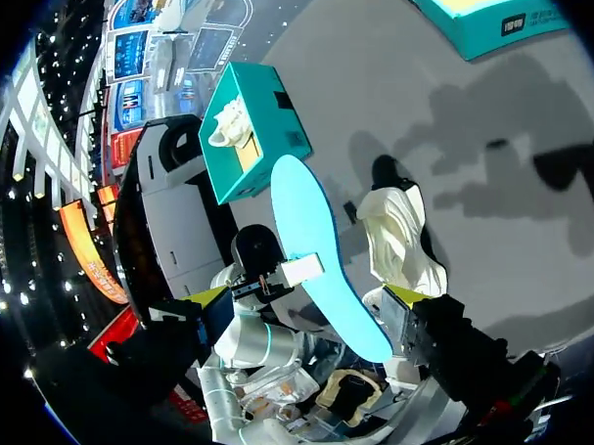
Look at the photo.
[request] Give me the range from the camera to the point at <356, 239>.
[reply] Looks like 0.465 meters.
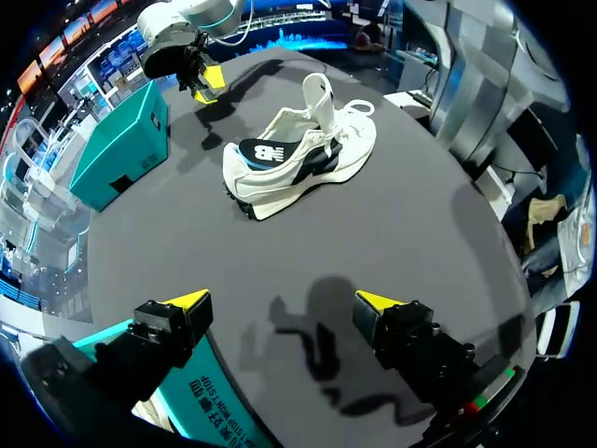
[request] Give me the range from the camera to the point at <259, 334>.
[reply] Looks like 0.244 meters.
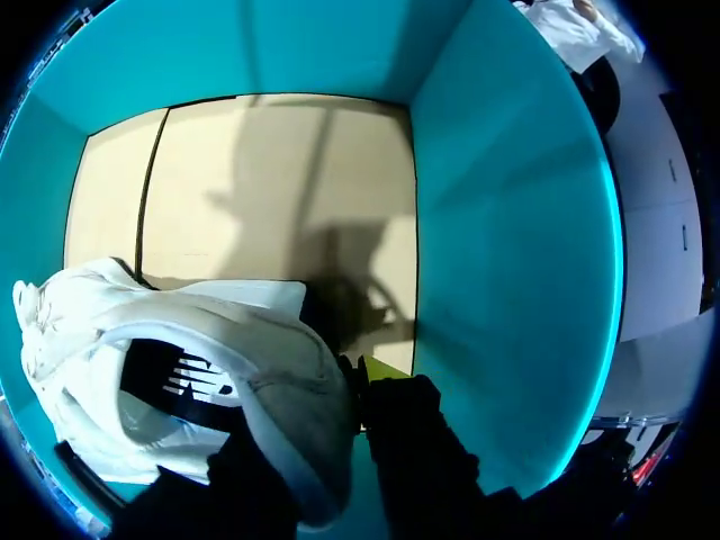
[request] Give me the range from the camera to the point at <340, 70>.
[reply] Looks like 0.126 meters.
